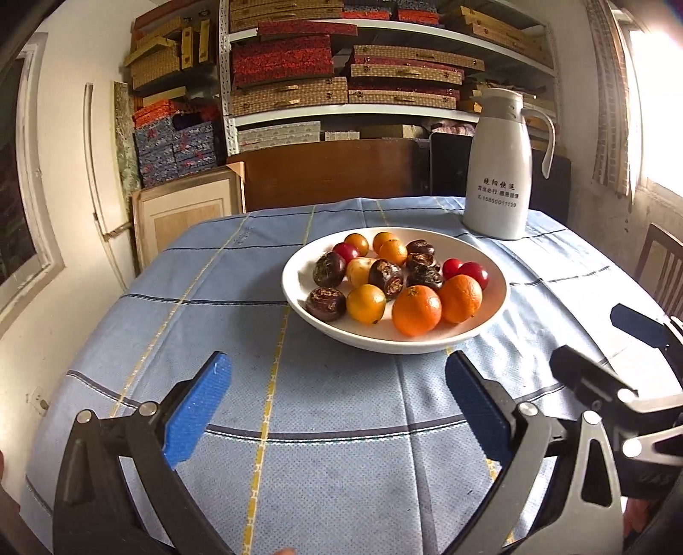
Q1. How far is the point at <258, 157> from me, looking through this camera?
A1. 107.1 cm

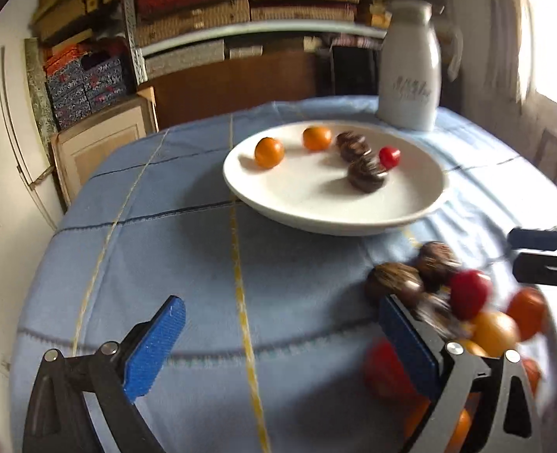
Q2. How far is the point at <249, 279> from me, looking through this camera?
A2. 18.1 cm

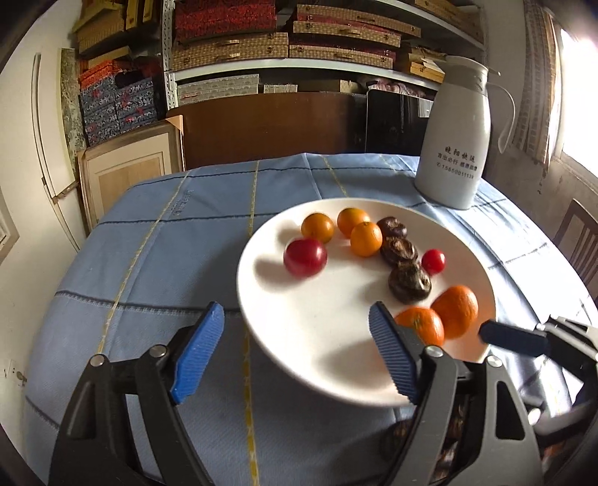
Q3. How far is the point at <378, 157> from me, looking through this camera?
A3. 53.7 cm

